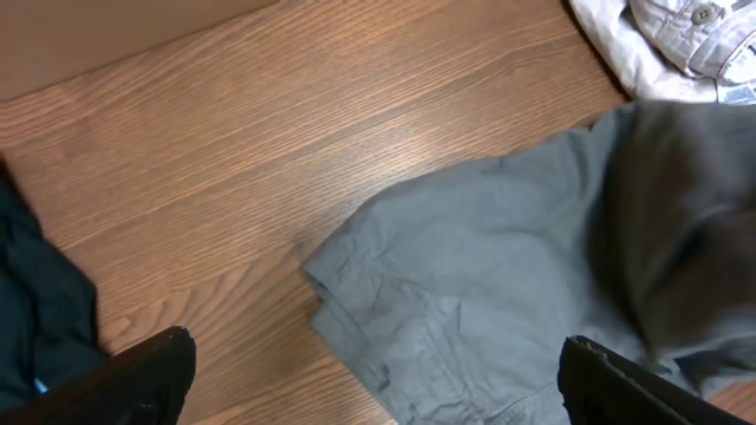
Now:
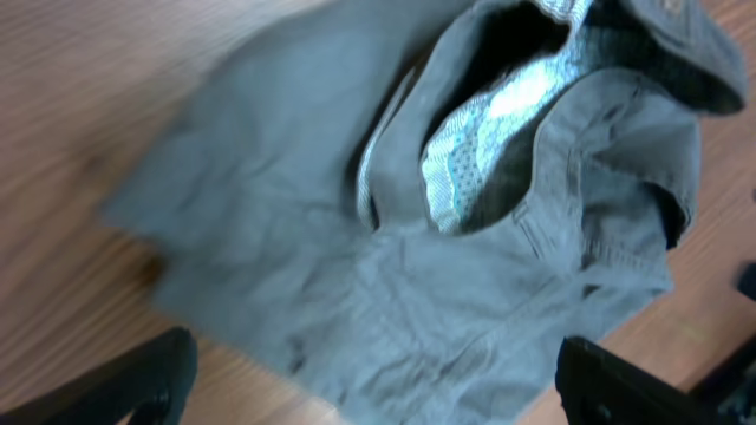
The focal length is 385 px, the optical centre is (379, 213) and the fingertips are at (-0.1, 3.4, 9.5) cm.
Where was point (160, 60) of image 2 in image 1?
[339, 200]
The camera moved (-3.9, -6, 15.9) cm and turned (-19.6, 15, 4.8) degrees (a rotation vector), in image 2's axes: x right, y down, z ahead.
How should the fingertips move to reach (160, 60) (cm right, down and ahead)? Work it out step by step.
Match in image 1: (339, 200)
Lens distortion: small
Corrected for the turn = (339, 200) rotated by (19.6, -15, -4.8) degrees = (216, 63)
Parallax in x = 216 - 160 = 56 px
Pixels from centre = 216 - 379 = -163 px
Depth = (focal length * move right - pixels from centre * move ahead) / parallax = (385 * (-3.9) - (-163) * 15.9) / 56 = (-1501.5 - (-2591.7)) / 56 = 1090.2 / 56 = 19.5 cm
Right of the camera ~ -11.3 cm
Down from the camera ~ -7.8 cm
From the fingertips = (right, down, depth) - fingertips = (-11.3, -7.8, 19.5) - (-0.1, 3.4, 9.5) = (-11.2, -11.2, 10.0) cm
If I closed now, would that point be between the fingertips? no
